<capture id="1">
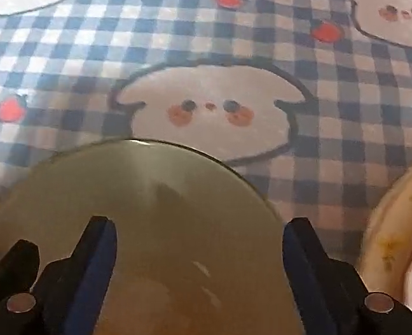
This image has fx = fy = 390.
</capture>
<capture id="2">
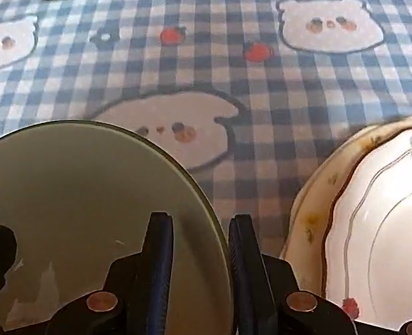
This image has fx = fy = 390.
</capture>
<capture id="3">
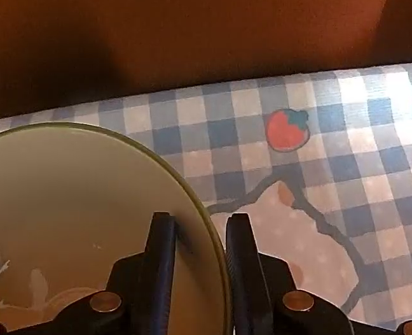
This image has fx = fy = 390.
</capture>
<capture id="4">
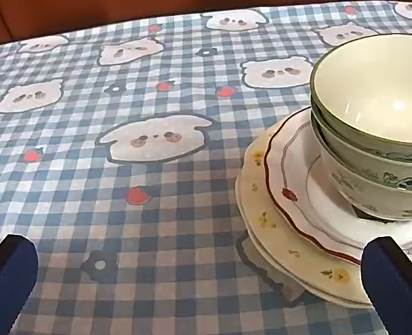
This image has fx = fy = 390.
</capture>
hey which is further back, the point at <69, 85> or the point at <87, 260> the point at <69, 85>
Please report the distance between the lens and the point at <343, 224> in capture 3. around 0.177 meters
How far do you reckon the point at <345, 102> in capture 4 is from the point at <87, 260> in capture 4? around 0.224 meters
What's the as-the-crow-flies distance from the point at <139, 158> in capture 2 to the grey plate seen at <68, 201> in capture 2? around 0.034 meters
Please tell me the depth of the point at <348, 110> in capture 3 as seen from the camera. around 0.199 meters
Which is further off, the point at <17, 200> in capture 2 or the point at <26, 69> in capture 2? the point at <26, 69> in capture 2
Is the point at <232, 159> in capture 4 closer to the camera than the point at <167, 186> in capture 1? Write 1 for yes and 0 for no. 0
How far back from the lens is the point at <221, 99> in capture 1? around 0.245 meters
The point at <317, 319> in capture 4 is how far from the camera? around 0.244 meters
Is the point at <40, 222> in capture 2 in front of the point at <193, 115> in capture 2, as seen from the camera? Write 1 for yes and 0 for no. 1
